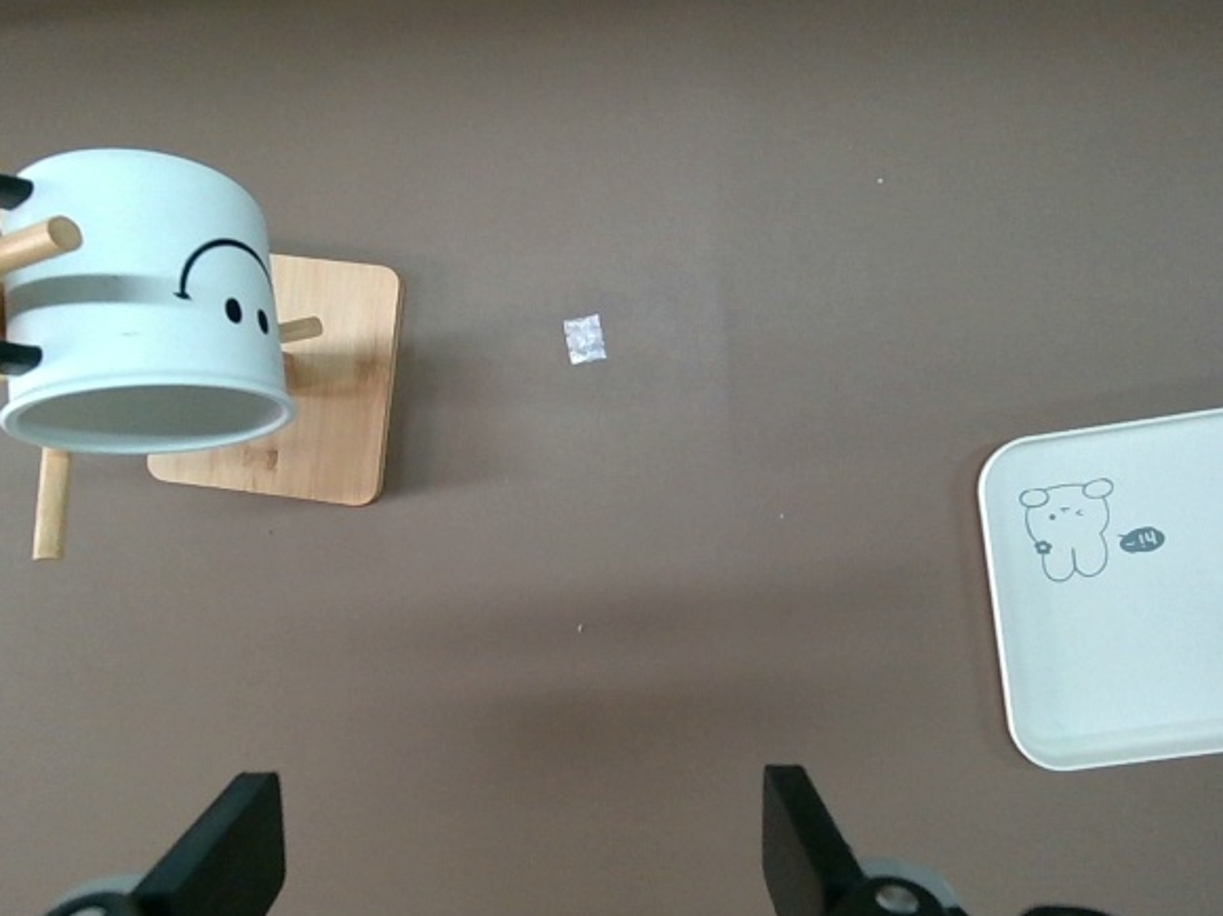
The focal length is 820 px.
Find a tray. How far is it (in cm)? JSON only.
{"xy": [1163, 704], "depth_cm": 52.7}
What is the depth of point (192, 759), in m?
0.572
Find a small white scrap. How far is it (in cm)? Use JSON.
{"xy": [582, 337], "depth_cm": 54.4}
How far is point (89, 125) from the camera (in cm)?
56.0
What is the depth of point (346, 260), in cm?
55.2
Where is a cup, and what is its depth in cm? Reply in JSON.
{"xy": [142, 302], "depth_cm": 26.3}
